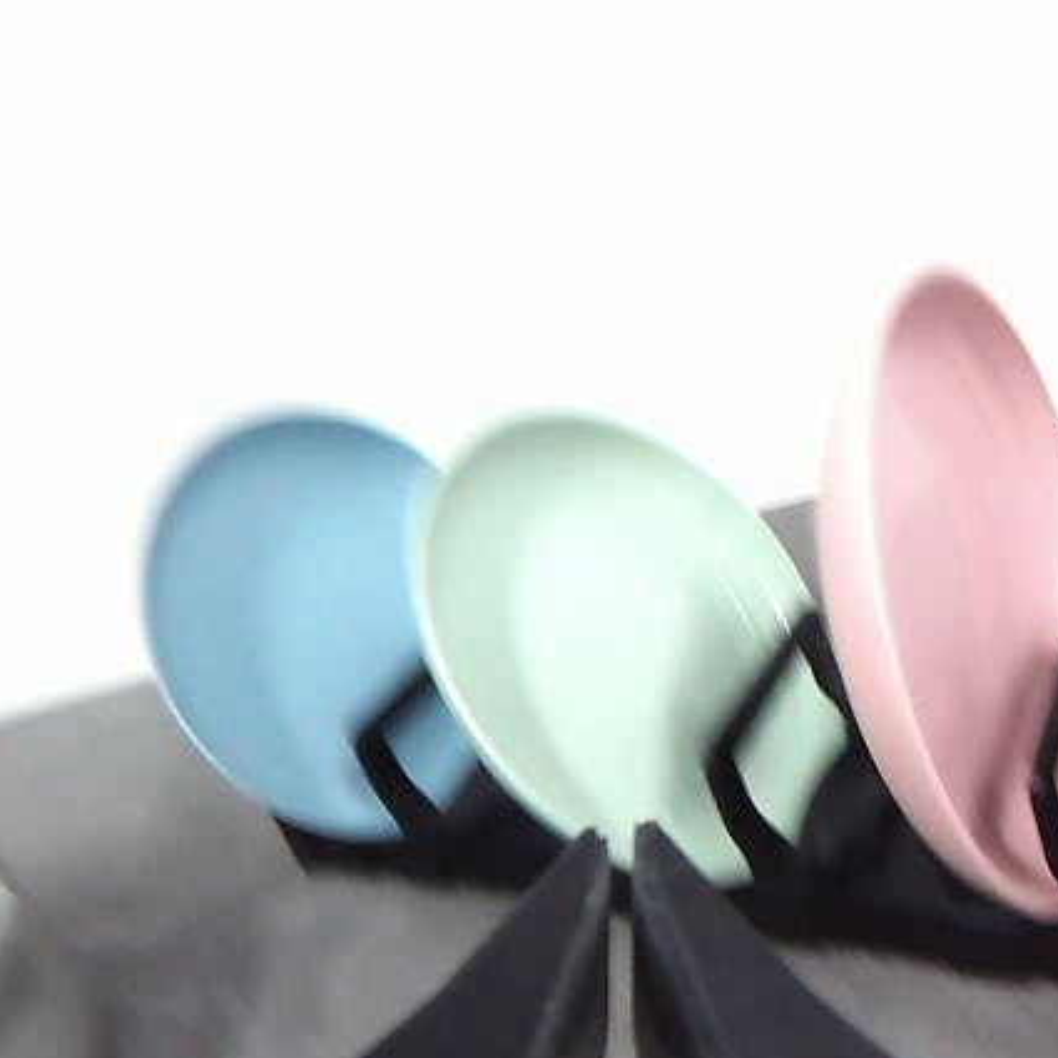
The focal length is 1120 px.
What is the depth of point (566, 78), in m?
0.668
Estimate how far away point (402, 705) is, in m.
0.500
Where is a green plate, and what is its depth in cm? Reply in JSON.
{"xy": [608, 598], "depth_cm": 46.6}
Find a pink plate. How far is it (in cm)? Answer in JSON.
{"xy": [962, 566], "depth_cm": 36.5}
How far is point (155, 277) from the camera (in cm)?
73.0
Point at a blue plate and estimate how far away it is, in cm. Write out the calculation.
Pixel: (277, 598)
Edge pixels: (266, 805), (298, 416)
Size in the image = sqrt((298 - 266)**2 + (805 - 416)**2) = 390 px
Physical size ~ 18.2 cm
Depth = focal length * physical size / size in the image = 1120 * 18.2 / 390 = 52.3 cm
